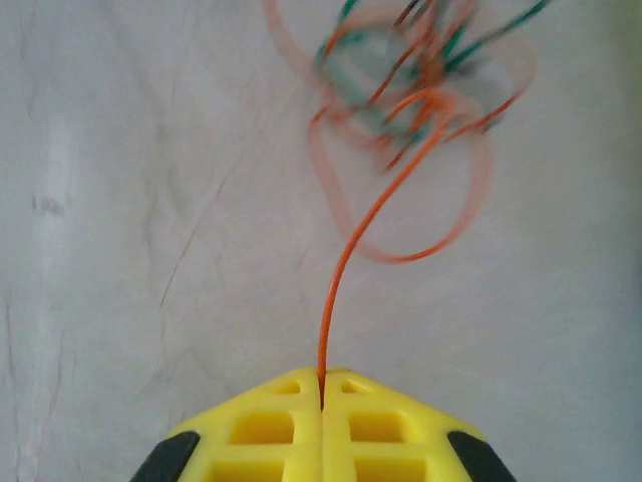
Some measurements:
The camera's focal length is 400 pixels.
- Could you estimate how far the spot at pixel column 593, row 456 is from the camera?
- Around 5.9 inches.
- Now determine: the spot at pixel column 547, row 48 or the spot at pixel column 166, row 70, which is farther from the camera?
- The spot at pixel column 547, row 48.
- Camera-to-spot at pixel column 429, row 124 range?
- Around 6.6 inches.
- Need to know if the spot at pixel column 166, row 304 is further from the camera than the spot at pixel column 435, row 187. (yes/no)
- No.
